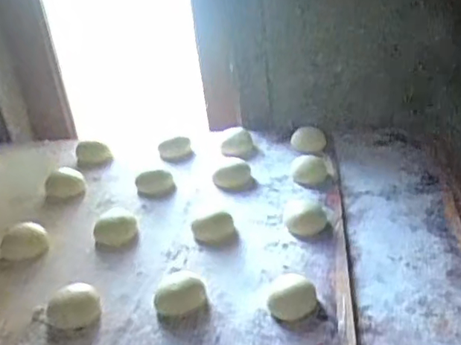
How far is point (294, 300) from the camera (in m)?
0.51
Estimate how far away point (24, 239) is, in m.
0.61
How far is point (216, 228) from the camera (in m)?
0.60
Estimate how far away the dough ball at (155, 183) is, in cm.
70.1
